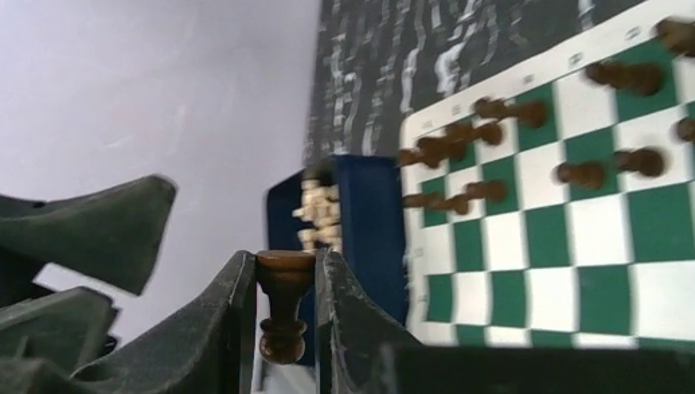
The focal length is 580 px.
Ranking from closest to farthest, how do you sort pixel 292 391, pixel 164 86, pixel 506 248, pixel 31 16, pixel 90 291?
pixel 90 291 → pixel 506 248 → pixel 31 16 → pixel 164 86 → pixel 292 391

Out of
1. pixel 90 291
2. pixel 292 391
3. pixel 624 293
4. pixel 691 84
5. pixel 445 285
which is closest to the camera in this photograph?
pixel 90 291

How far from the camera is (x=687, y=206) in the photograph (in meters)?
0.28

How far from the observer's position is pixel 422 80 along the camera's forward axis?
0.48 metres

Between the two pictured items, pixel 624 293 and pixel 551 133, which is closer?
pixel 624 293

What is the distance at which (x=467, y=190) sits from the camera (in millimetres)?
383

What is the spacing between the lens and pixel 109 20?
2.000ft

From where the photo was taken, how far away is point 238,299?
10.8cm

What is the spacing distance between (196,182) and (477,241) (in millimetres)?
393

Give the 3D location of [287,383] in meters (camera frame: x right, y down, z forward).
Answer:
(-0.077, 0.237, 0.736)

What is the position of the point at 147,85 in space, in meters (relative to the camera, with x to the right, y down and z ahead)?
(-0.225, -0.125, 0.642)

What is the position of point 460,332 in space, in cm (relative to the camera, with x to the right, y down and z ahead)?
(8.1, 9.8, 42.8)

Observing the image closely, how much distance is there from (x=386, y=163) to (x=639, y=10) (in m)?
0.24

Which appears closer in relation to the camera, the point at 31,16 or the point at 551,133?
the point at 551,133

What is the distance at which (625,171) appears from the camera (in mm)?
289

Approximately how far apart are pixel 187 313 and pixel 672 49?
24.1cm

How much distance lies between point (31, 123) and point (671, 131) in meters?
0.58

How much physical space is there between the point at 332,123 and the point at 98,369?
56.4 centimetres

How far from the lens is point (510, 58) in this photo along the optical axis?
0.39m

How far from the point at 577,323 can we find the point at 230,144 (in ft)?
1.56

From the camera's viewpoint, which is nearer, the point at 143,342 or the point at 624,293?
the point at 143,342

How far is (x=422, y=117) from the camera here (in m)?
0.47

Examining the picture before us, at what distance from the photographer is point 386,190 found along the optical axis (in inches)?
19.71
